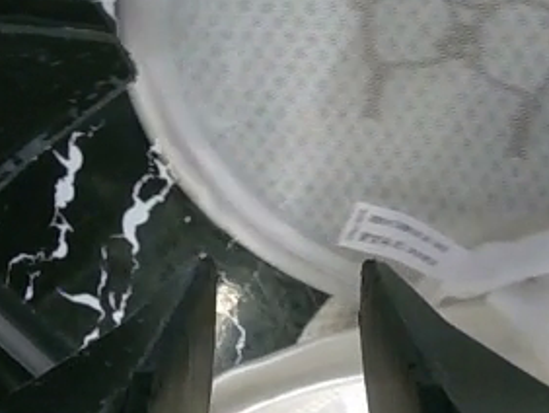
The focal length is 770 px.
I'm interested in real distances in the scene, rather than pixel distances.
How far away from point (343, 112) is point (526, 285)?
72 mm

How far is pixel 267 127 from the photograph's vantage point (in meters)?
0.223

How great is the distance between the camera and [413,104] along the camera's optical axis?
20.1 cm

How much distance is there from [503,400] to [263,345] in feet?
0.647

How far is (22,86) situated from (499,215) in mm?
120

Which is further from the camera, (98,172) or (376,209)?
(98,172)

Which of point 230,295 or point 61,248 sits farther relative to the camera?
point 61,248

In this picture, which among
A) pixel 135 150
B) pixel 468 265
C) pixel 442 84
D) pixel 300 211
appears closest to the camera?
pixel 468 265

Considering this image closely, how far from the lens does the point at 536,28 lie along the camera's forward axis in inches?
7.19

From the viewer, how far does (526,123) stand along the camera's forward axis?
19.0 centimetres

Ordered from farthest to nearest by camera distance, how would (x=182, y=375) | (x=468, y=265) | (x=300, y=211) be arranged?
(x=300, y=211) > (x=468, y=265) > (x=182, y=375)

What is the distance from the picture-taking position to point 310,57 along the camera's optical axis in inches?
8.32

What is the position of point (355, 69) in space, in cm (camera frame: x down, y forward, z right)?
(-3.7, 20.6, 2.2)

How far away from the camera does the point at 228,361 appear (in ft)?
0.931

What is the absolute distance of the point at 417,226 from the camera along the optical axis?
18.8cm

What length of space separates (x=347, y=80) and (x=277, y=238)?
0.168ft

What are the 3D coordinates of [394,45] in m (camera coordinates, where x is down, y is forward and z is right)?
(-0.043, 0.200, 0.032)

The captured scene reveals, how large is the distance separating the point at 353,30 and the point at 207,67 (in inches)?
1.86

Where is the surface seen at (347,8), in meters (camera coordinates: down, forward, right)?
(-0.053, 0.203, 0.020)

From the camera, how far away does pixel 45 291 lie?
1.055 feet

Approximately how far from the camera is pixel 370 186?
0.212 m

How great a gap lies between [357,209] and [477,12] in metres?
0.061

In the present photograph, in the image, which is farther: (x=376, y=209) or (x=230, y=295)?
(x=230, y=295)
